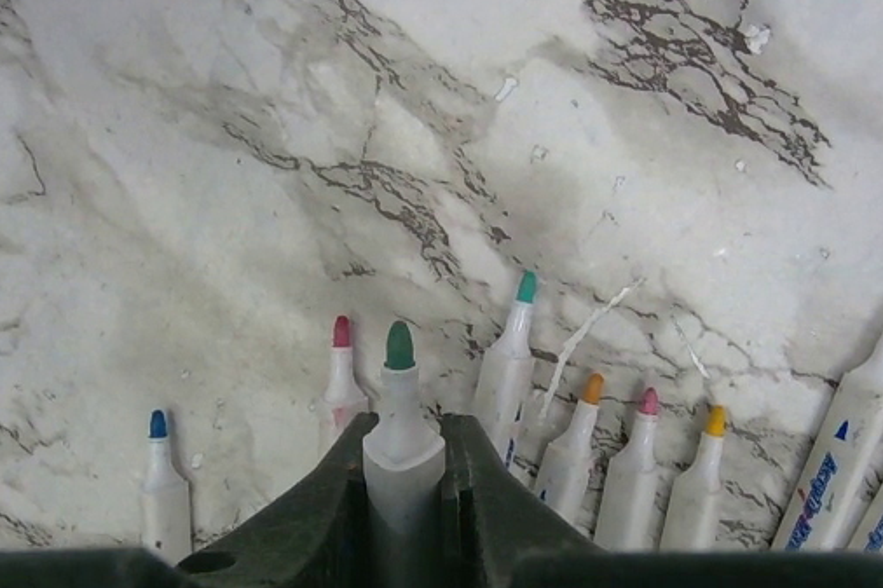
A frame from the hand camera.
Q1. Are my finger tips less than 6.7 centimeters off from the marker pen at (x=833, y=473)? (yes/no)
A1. no

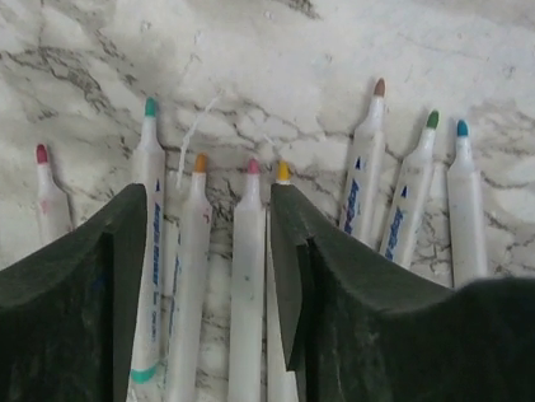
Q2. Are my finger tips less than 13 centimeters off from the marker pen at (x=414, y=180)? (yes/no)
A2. yes

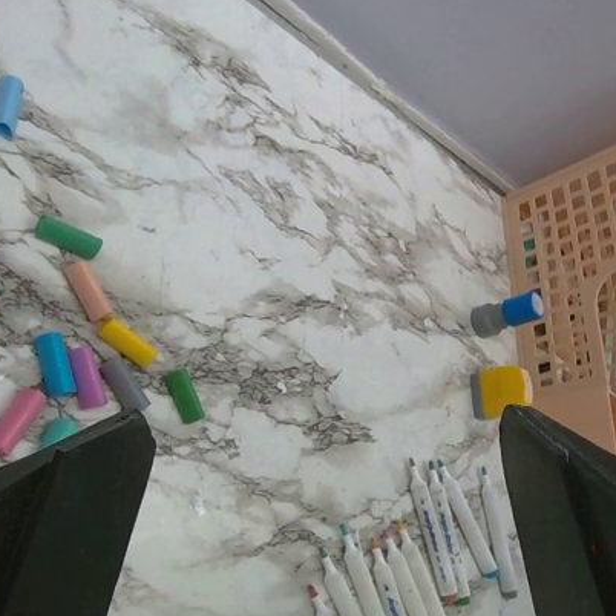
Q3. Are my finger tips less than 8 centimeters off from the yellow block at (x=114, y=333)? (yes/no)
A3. no

